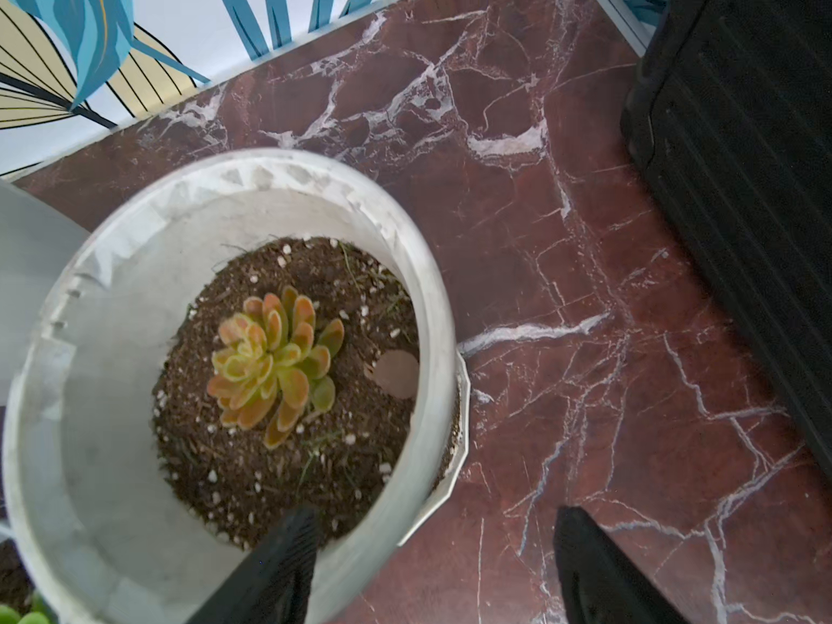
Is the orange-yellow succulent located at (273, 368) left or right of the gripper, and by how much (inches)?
Left by 2.7 inches.
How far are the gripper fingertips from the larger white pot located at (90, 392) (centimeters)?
About 15.8 centimeters.
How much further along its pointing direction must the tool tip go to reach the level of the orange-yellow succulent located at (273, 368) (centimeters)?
About 6.7 centimeters.
